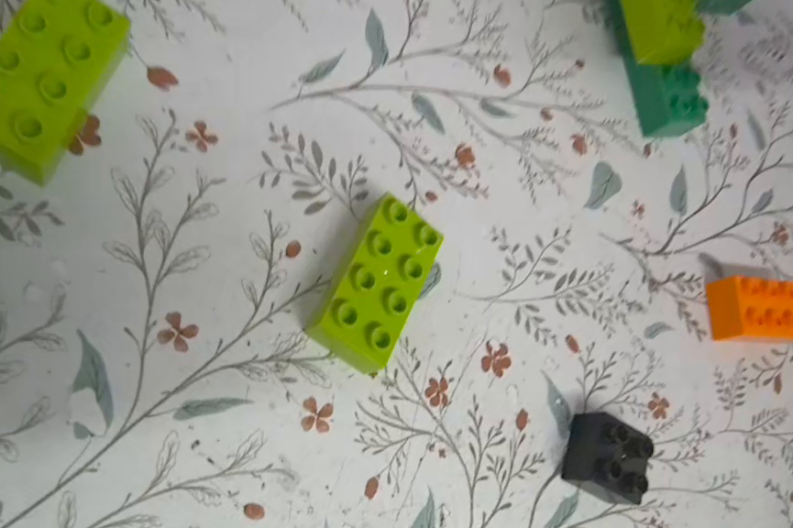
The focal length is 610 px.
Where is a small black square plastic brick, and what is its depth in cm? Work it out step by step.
Position in the image: (607, 457)
Endpoints: (567, 449), (646, 465)
Size in pixels = √((646 − 567)² + (465 − 449)²) = 81 px
Physical size ≈ 3.7 cm
Distance = focal length × physical size / size in pixels = 610 × 3.7 / 81 = 27.9 cm
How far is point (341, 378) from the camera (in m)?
0.256
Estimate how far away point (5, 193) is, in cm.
21.8
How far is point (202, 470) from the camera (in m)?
0.227
